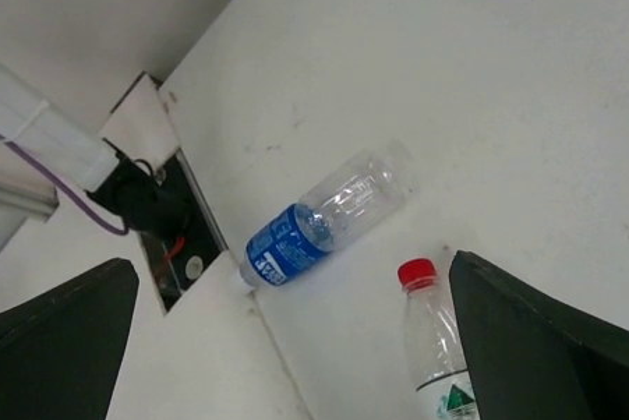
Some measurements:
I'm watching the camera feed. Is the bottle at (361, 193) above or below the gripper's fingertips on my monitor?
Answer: above
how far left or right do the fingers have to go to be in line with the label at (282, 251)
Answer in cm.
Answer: 2.2 cm left
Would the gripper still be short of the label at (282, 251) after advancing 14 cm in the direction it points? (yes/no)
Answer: yes
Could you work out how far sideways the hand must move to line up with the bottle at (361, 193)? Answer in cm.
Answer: 5.9 cm right
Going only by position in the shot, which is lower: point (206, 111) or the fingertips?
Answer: the fingertips
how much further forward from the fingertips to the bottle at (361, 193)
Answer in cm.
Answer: roughly 29.0 cm
